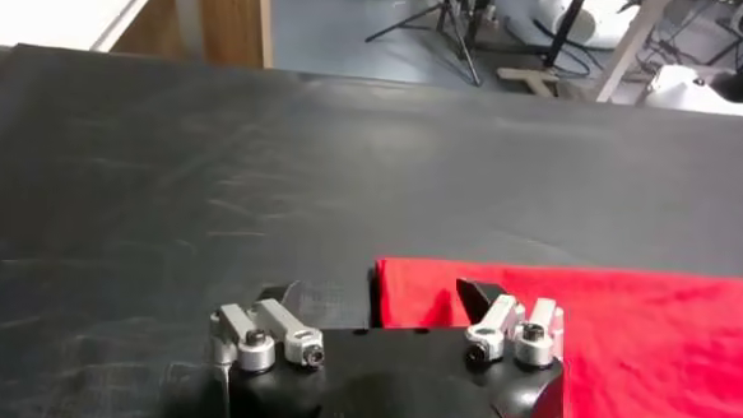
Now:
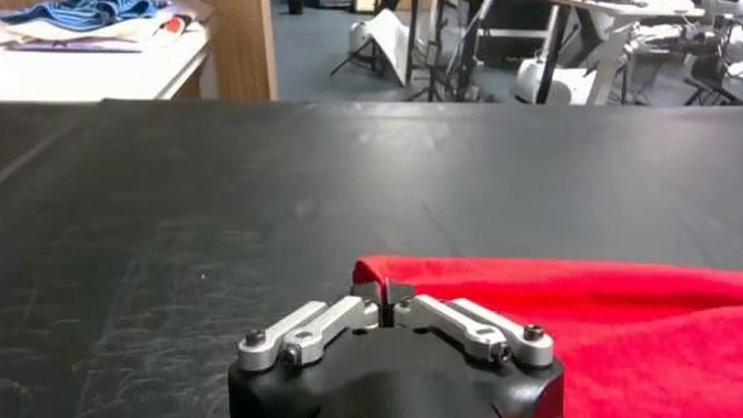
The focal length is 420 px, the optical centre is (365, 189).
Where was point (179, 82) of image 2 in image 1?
[141, 0]
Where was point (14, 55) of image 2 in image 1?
out of view
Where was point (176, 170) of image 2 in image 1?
[111, 204]
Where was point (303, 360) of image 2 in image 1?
moved
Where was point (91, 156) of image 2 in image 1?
out of view
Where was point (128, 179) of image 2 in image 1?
[34, 219]
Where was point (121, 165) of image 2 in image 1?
[28, 187]
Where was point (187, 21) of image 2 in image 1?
out of view
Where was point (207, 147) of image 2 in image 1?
[161, 156]
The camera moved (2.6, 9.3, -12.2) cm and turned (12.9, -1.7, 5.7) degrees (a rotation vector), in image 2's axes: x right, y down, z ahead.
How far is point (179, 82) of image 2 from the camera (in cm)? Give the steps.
Same point in image 1: (141, 0)
Lens distortion: small
With the camera's turn undone = (141, 0) rotated by (-12.9, 1.7, -5.7) degrees = (159, 127)
Parallax in y = 127 - 82 = 45 px
Pixels from centre = 127 - 189 = -62 px
Depth = (focal length * move down - pixels from centre * move ahead) / parallax = (420 * 9.3 - (-62) * (-12.2)) / 45 = (3906 - 756.4) / 45 = 3149.6 / 45 = 70.0 cm
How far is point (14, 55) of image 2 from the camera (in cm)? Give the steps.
Same point in image 1: out of view, so can't triangulate
Depth by eye ≈ 63.1 cm
